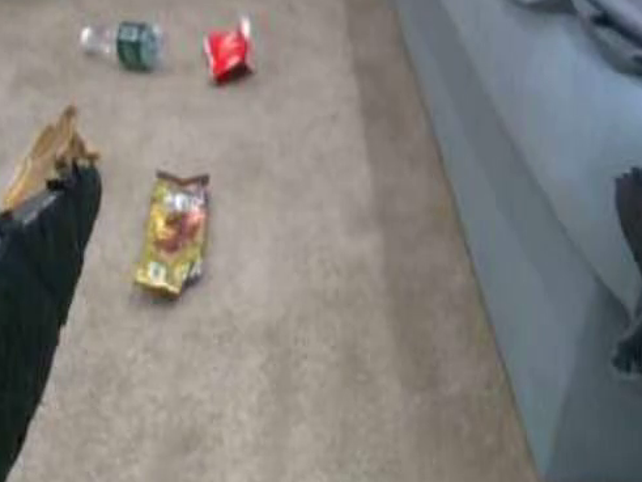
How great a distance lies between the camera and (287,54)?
1310 mm

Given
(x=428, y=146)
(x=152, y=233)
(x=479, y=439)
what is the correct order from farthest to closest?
(x=428, y=146)
(x=152, y=233)
(x=479, y=439)

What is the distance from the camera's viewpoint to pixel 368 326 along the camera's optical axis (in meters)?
0.735

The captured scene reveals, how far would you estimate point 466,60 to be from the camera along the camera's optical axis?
2.829ft

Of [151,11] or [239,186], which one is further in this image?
[151,11]

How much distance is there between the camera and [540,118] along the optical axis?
1.818 ft

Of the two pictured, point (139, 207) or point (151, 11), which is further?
point (151, 11)

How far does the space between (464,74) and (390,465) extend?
17.32 inches

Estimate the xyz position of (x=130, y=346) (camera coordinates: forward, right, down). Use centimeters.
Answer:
(67.6, -20.2, 8.3)

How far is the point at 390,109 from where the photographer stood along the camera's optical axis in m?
1.163

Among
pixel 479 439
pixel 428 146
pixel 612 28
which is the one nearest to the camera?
pixel 612 28

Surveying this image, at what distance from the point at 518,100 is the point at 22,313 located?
1.903 feet

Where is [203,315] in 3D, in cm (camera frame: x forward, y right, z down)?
(72.4, -13.3, 6.2)

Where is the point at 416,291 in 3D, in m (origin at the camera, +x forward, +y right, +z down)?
(0.790, 0.117, 0.046)

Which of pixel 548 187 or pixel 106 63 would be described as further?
pixel 106 63

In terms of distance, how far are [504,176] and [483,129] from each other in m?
0.092

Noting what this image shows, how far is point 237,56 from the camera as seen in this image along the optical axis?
116.6 cm

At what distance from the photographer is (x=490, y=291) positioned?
2.460ft

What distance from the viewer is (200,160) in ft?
3.178

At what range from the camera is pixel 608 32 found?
0.496 metres

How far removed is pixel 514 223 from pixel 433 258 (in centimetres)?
18.2

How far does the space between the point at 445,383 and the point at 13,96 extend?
818 millimetres

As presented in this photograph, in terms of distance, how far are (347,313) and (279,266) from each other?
0.348 ft
